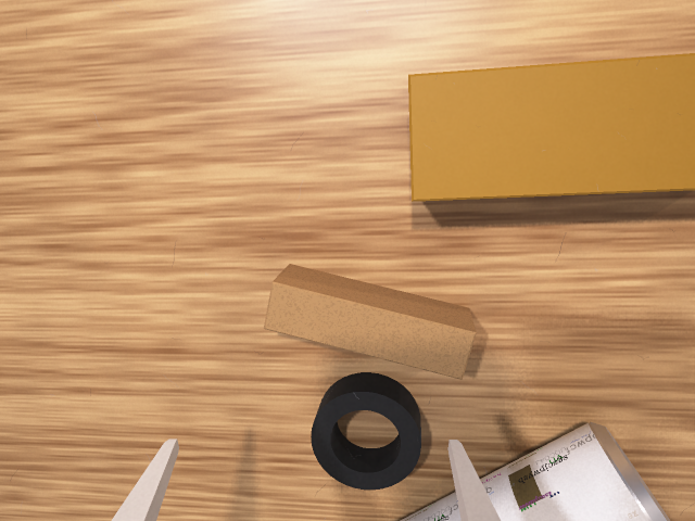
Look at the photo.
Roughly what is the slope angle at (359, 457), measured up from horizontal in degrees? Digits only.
90
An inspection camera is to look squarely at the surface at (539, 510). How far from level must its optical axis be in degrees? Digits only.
30
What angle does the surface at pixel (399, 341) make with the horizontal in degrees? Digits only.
0
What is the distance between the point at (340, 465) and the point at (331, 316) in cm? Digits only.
7.8
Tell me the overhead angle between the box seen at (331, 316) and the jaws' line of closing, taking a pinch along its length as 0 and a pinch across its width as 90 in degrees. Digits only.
12
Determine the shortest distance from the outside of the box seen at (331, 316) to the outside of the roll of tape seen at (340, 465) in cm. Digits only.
2.2
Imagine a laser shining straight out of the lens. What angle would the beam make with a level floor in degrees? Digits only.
74
